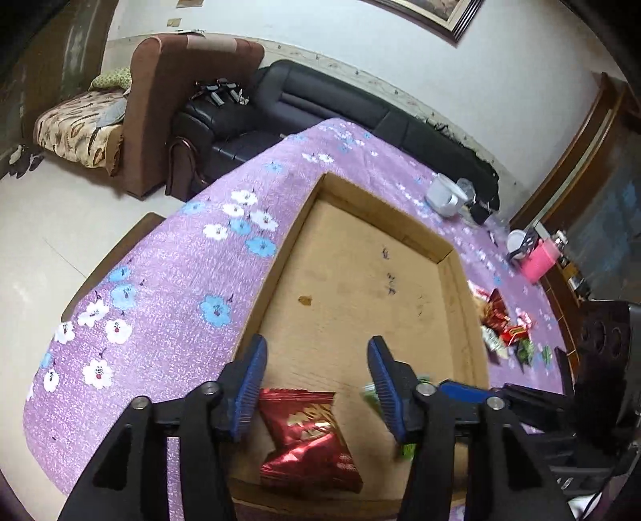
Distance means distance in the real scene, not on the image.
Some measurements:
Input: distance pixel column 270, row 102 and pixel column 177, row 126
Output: 59.3 cm.
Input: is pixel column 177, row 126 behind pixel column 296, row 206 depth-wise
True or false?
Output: True.
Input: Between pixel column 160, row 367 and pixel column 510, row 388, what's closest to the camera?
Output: Pixel column 160, row 367.
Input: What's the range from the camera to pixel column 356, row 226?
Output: 28.8 cm.
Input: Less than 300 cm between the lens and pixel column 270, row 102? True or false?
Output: True.
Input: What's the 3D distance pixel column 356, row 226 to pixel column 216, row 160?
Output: 102.3 cm.
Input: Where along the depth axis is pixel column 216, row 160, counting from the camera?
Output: 101.1 cm.
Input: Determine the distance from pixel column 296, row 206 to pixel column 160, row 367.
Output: 20.5 cm.
